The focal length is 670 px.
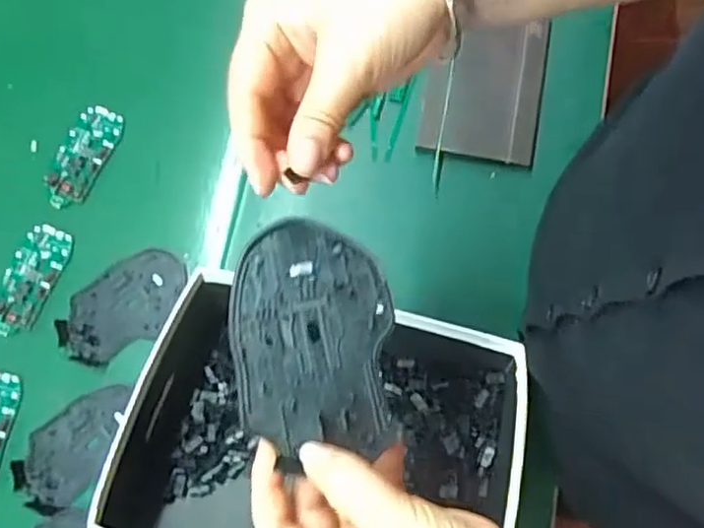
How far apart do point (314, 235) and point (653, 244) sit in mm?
150

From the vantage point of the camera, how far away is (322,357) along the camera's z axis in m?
0.315

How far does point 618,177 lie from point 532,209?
291mm

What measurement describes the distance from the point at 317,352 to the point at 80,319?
331mm

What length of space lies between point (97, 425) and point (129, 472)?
0.059 metres

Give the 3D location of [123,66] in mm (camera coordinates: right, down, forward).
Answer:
(-269, -233, 794)

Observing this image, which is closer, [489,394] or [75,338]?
[489,394]

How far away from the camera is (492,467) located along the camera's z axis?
481 mm

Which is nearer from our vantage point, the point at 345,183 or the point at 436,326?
the point at 436,326

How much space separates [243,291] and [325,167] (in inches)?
2.86

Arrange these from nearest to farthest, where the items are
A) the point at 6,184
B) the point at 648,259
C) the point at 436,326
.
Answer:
the point at 648,259
the point at 436,326
the point at 6,184

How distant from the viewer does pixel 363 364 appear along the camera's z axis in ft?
1.032

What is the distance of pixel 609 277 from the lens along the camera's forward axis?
298 millimetres

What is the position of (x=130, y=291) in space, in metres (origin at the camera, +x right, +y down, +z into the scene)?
(-0.189, 0.023, 0.574)

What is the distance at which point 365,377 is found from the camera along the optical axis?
0.313 metres

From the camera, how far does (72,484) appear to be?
54.2 centimetres

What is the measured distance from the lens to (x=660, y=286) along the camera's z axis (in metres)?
0.250

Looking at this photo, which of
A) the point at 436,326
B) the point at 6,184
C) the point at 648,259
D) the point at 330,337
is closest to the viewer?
the point at 648,259

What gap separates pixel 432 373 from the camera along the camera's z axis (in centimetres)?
52.0

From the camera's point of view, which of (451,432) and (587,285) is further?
(451,432)

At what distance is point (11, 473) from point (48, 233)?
0.201 meters

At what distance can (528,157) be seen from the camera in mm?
574

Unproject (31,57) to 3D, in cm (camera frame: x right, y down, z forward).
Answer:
(-36.2, -23.3, 76.0)
